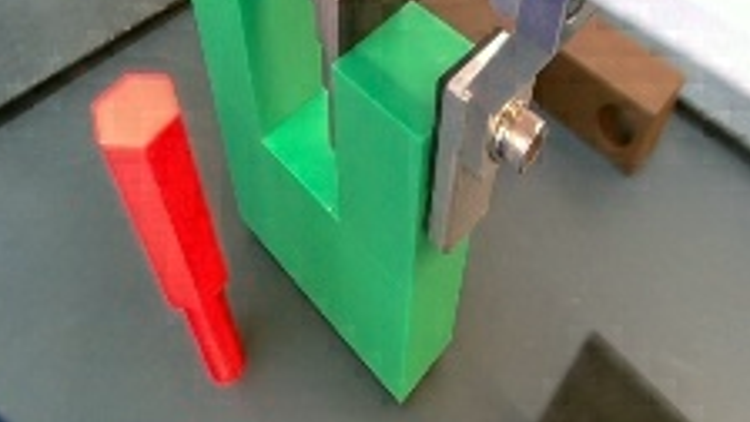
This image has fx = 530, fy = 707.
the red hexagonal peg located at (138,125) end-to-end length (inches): 3.8
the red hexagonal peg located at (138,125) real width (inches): 0.8
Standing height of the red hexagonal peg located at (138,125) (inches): 3.9
